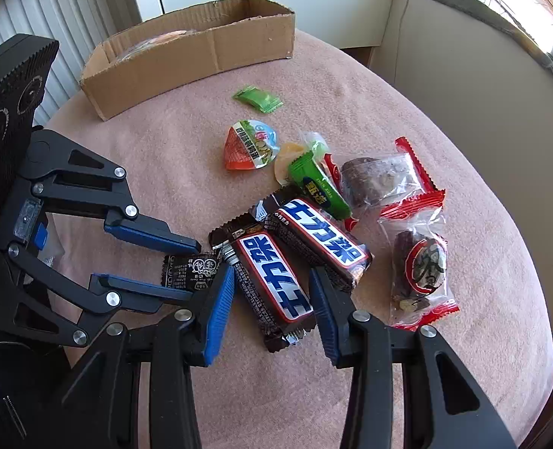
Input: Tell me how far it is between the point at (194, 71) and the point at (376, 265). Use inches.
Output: 10.1
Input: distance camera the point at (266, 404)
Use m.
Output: 0.104
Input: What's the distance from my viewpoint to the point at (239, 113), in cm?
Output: 19.3
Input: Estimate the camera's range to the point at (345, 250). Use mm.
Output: 124
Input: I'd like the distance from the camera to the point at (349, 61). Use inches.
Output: 9.3
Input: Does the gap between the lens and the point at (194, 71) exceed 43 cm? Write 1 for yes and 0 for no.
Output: 0
